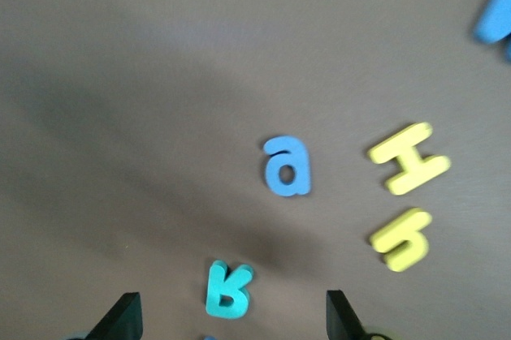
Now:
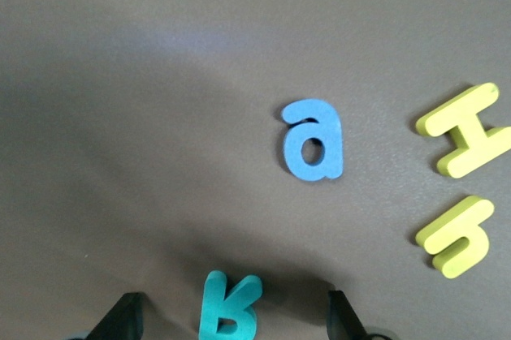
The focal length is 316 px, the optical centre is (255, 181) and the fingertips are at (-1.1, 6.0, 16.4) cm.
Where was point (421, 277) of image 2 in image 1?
[375, 270]
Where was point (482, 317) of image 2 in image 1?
[425, 303]
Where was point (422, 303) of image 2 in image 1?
[377, 290]
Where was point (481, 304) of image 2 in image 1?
[424, 292]
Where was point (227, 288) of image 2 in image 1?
[226, 273]
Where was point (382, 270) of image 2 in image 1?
[345, 264]
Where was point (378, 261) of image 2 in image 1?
[341, 257]
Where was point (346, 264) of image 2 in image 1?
[317, 258]
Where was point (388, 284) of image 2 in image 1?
[350, 274]
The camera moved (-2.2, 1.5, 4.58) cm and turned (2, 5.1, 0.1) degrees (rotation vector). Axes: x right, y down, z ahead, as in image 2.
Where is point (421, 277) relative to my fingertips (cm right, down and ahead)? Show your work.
In image 1: (375, 270)
Lens distortion: small
Corrected for the turn = (375, 270) rotated by (-2, -5.1, -0.1) degrees = (345, 279)
Shift in x = 345 - 421 = -76 px
Pixels from centre = 345 - 255 = 90 px
Depth = (focal length * move right - pixels from centre * move ahead) / shift = (316 * (-2.2) - 90 * 4.58) / (-76) = (-695.2 - 412.2) / (-76) = -1107.4 / (-76) = 14.6 cm
Right of the camera = (x - centre x) * depth / focal length = (421 - 255) * 14.6 / 316 = 7.7 cm
Down from the camera = (y - centre y) * depth / focal length = (277 - 181) * 14.6 / 316 = 4.4 cm
Offset = (right, down, depth) - fingertips = (7.7, 4.4, 14.6) - (-1.1, 6.0, 16.4) = (8.8, -1.6, -1.8) cm
Between the fingers? no
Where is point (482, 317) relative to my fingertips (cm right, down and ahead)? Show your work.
In image 1: (425, 303)
Lens distortion: small
Corrected for the turn = (425, 303) rotated by (-2, -5.1, -0.1) degrees = (393, 310)
Shift in x = 393 - 482 = -89 px
Pixels from centre = 393 - 255 = 138 px
Depth = (focal length * move right - pixels from centre * move ahead) / shift = (316 * (-2.2) - 138 * 4.58) / (-89) = (-695.2 - 632.04) / (-89) = -1327.24 / (-89) = 14.9 cm
Right of the camera: about 10.9 cm
Down from the camera: about 6.5 cm
Offset = (right, down, depth) - fingertips = (10.9, 6.5, 14.9) - (-1.1, 6.0, 16.4) = (12.0, 0.5, -1.5) cm
Between the fingers? no
